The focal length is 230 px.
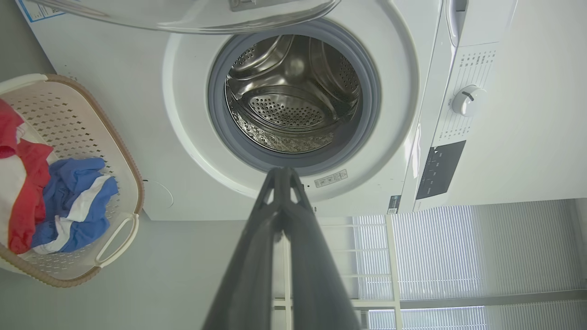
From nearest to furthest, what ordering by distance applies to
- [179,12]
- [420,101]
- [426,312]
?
[179,12] < [420,101] < [426,312]

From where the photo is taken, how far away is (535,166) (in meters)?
0.528

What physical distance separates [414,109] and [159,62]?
0.481 meters

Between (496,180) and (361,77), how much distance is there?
469 mm

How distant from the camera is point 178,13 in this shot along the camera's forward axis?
35.4 centimetres

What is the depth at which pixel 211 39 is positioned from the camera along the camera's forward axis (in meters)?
0.390

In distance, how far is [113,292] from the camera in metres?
0.548

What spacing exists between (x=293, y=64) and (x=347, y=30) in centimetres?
41.2

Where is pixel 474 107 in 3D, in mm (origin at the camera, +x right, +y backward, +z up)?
(354, -422, 101)

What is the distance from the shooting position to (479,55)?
379 millimetres

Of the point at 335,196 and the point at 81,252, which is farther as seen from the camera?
the point at 335,196

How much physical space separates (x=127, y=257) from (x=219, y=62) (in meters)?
0.581

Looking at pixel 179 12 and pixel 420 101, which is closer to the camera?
pixel 179 12

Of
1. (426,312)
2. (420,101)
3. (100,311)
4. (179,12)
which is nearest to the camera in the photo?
(179,12)

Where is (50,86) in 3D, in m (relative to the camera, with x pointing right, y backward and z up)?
(-0.371, -0.327, 0.112)

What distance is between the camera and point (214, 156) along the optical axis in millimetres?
528

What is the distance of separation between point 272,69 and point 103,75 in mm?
487

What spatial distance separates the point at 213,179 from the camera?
1.809ft

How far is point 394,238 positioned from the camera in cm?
200.5

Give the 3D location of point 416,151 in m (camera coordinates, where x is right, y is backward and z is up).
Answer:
(0.270, -0.483, 0.016)

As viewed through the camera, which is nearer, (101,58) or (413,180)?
(101,58)

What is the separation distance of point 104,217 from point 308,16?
1.650 feet

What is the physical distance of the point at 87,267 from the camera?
1.177ft
